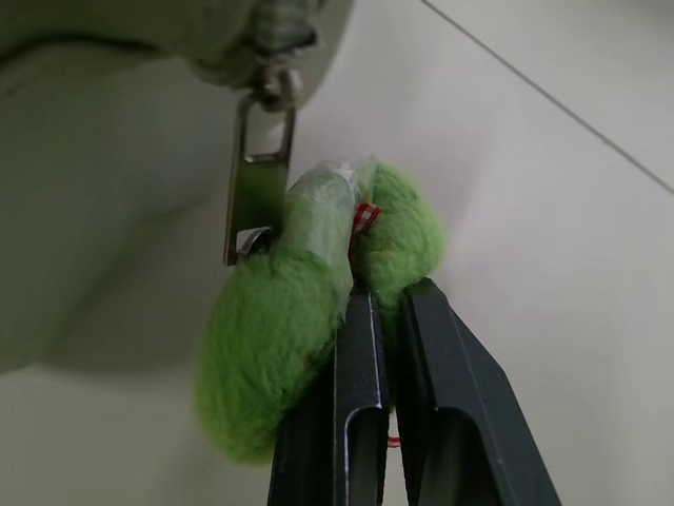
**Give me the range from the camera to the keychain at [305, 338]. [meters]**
Roughly 0.061 m.

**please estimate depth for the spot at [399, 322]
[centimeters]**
That's 7.4 cm.

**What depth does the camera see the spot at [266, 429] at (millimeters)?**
Looks like 60 mm.

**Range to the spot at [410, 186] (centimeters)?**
About 9.7 cm from the camera.

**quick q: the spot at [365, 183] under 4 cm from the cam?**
Nope.

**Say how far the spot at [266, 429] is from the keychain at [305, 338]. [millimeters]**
14 mm

